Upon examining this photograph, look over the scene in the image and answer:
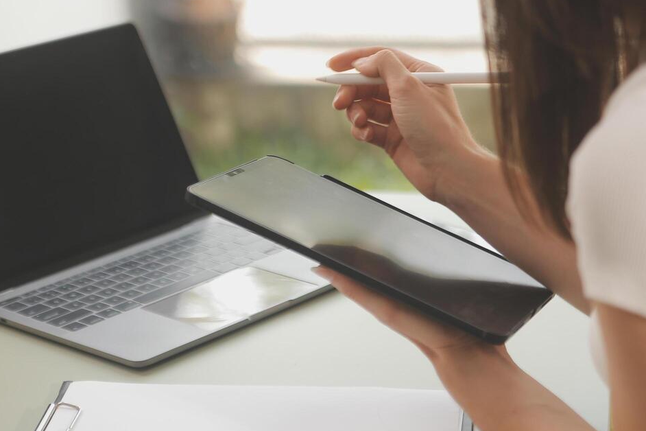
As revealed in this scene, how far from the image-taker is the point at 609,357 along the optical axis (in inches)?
20.4

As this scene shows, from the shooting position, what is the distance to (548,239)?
807 millimetres

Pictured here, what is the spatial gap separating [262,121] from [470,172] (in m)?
2.10

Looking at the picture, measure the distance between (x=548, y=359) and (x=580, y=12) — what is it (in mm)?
370

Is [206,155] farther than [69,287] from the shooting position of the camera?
Yes

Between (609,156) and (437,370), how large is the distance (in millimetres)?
265

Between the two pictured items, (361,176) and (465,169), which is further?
(361,176)

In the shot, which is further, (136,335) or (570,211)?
(136,335)

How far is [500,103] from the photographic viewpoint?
1.95ft

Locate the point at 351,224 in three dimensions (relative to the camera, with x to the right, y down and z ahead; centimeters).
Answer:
(2, 1, 82)

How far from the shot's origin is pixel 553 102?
577mm

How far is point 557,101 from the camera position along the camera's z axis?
1.89 ft

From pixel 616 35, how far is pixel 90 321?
20.5 inches

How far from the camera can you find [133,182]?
3.41ft

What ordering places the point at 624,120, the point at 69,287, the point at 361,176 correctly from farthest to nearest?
the point at 361,176 > the point at 69,287 > the point at 624,120

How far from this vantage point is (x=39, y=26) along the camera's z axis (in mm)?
1891

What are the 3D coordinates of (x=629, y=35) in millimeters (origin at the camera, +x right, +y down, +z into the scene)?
(168, -99, 546)

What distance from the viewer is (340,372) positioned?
80 centimetres

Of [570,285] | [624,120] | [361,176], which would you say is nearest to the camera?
[624,120]

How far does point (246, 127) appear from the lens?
9.60 ft

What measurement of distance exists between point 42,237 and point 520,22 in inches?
22.5

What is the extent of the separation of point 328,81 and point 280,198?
13 centimetres

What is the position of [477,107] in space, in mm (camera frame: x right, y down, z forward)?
(432, -302, 2788)
